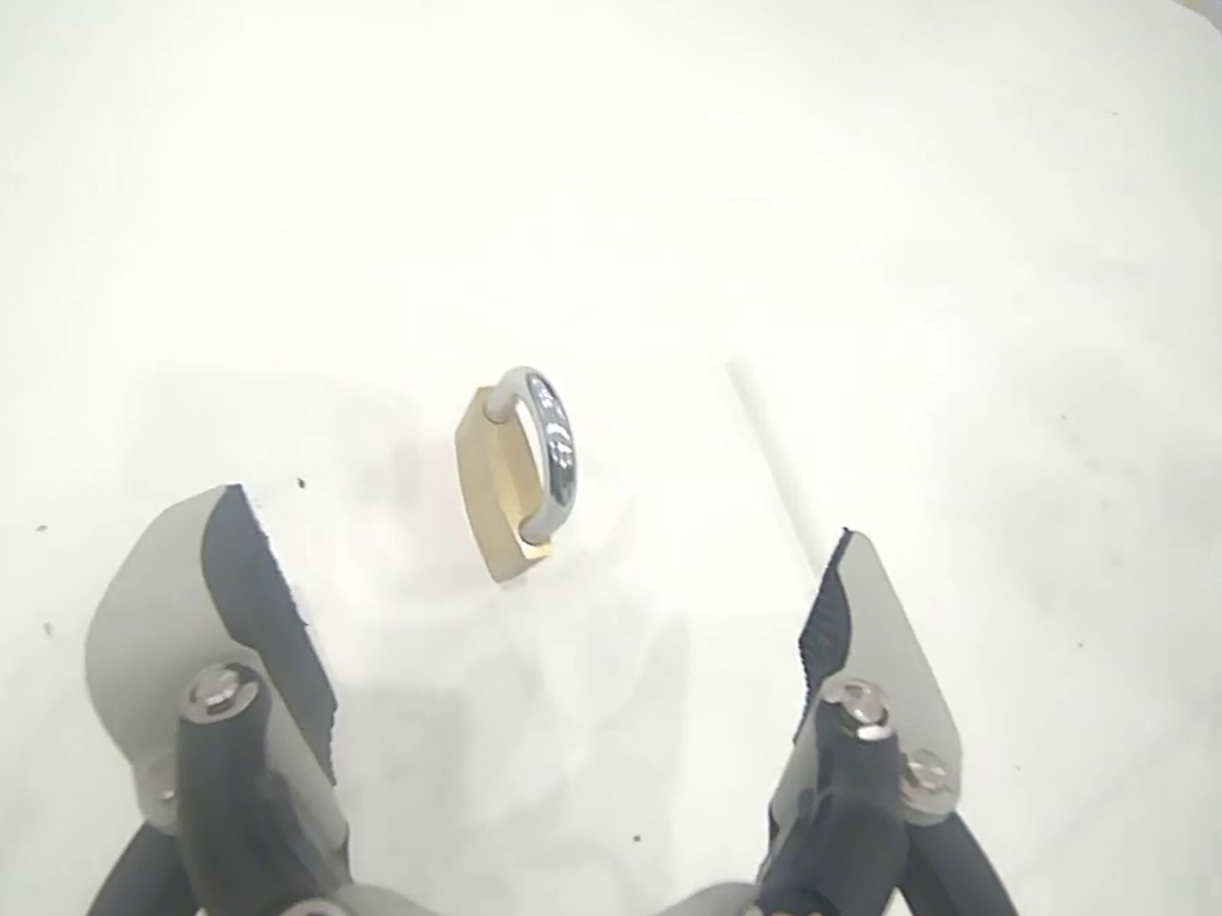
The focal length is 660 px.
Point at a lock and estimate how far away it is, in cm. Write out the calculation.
Location: (514, 486)
Edge pixels: (499, 381), (538, 560)
Size in the image = √((538 − 499)² + (560 − 381)²) = 183 px
True size ≈ 4.6 cm
Depth = focal length × true size ÷ size in the image = 660 × 4.6 ÷ 183 = 16.6 cm
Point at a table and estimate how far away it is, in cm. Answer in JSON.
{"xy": [953, 211], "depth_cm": 29.5}
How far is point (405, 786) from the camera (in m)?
0.164
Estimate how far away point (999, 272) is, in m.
0.295
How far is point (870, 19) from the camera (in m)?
0.316
